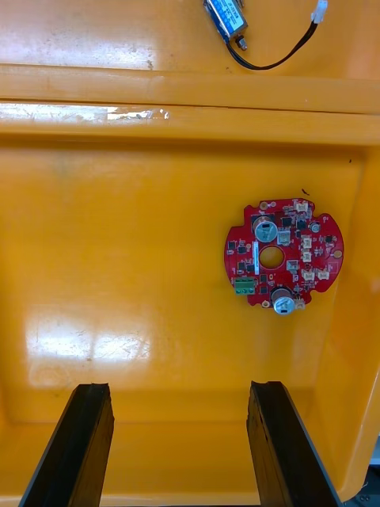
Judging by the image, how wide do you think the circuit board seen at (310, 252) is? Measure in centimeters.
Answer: Around 9.1 cm across.
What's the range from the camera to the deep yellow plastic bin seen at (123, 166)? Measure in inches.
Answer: The depth is 8.9 in.
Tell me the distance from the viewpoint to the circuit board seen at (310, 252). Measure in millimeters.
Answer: That's 237 mm.
